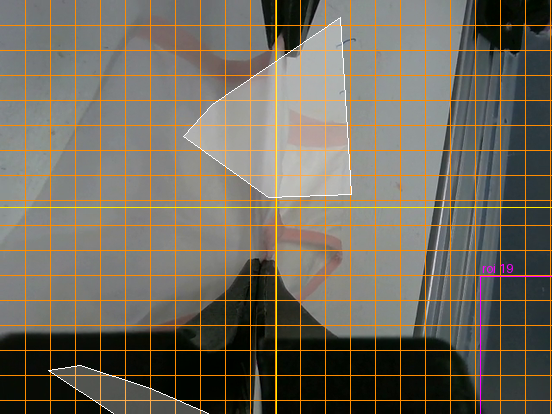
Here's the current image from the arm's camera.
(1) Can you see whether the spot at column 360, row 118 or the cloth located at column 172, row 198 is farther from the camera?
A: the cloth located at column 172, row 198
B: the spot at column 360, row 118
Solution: B: the spot at column 360, row 118
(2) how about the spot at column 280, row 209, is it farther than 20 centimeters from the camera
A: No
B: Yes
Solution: B: Yes
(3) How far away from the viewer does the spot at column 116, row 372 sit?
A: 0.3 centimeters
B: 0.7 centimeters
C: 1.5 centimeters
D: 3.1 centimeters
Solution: D: 3.1 centimeters
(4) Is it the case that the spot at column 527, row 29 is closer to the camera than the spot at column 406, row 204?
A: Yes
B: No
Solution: B: No
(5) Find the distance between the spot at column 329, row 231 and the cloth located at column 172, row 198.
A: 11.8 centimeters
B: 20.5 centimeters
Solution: A: 11.8 centimeters
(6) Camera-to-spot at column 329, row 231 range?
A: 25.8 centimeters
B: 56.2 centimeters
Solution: A: 25.8 centimeters
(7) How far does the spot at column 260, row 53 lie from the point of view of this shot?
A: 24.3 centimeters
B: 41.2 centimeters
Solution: A: 24.3 centimeters
